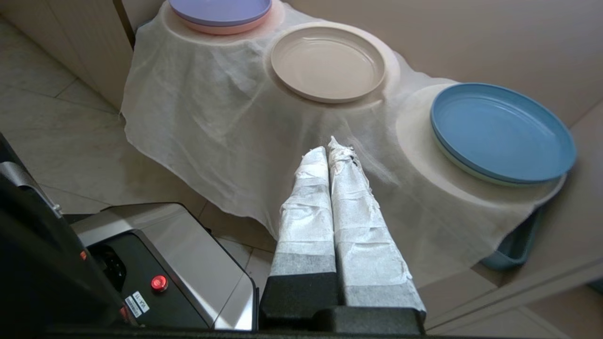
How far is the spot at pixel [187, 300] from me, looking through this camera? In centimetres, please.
51.9 centimetres
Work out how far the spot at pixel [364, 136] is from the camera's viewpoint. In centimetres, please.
47.3 centimetres
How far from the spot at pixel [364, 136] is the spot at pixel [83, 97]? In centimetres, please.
115.9 centimetres
